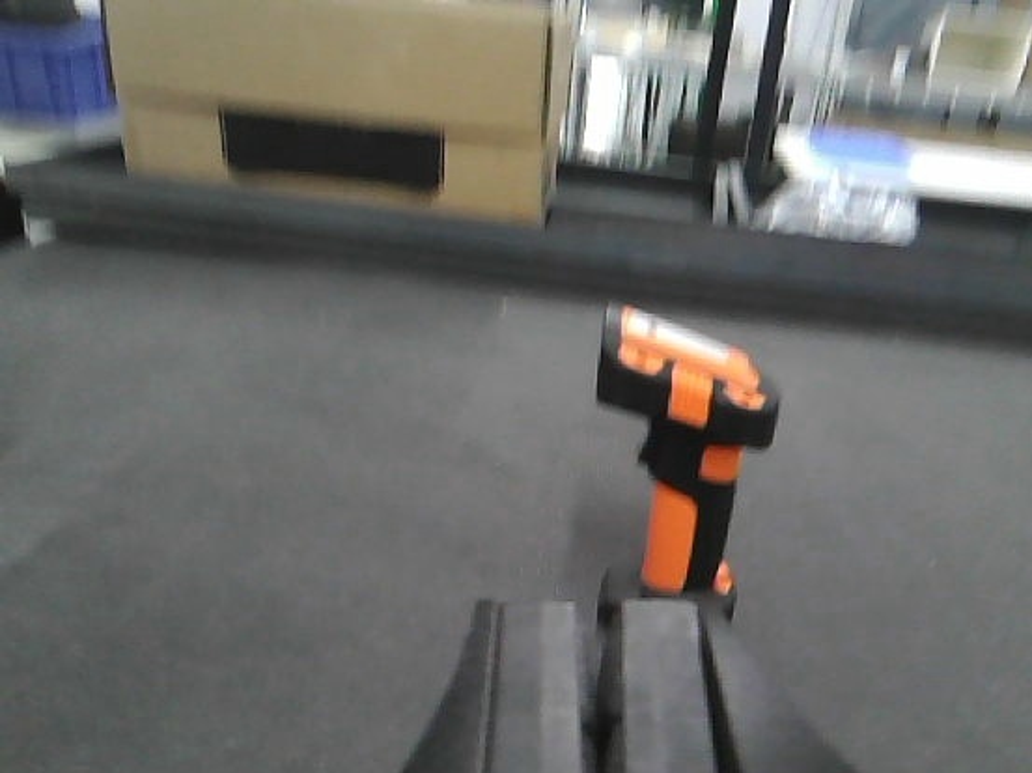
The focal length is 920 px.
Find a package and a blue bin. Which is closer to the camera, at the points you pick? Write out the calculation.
Package: pixel (413, 103), depth ≈ 101.4 cm
Blue bin: pixel (51, 64), depth ≈ 164.9 cm
Depths: 101.4 < 164.9
Closer to the camera: package
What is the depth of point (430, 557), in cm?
58.0
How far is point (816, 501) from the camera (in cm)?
69.1
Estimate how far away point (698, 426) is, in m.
0.455
